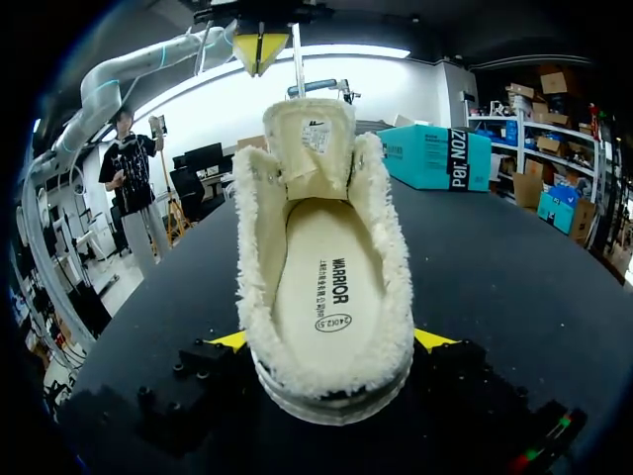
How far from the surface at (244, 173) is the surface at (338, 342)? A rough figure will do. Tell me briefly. Measured point to point, the surface at (338, 342) and the surface at (244, 173) are 9 cm apart.
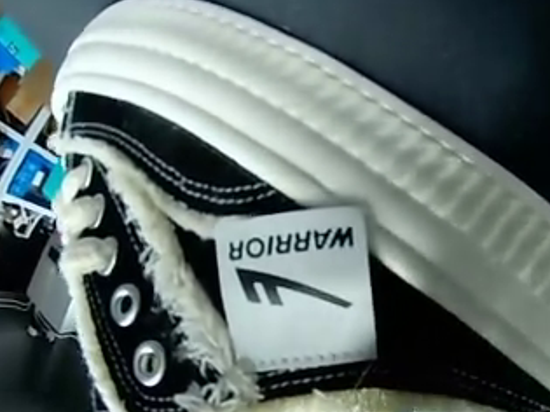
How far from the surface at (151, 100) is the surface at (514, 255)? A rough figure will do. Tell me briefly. Measured point to point, the surface at (514, 255) and the surface at (151, 100) are 10 cm apart.
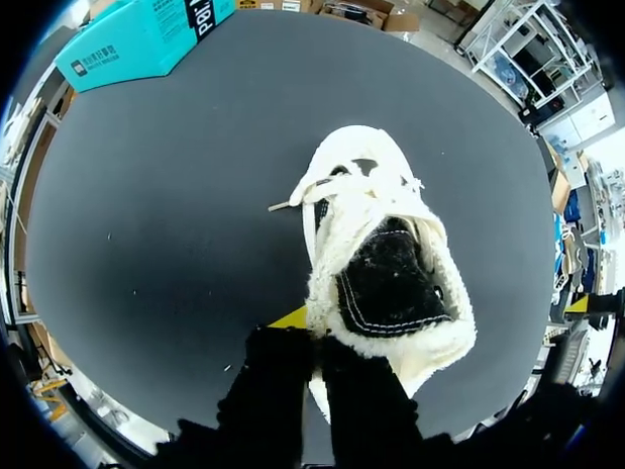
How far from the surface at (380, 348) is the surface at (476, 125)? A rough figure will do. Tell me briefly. Measured point to point, the surface at (476, 125) and the surface at (380, 348) are 37 cm apart.
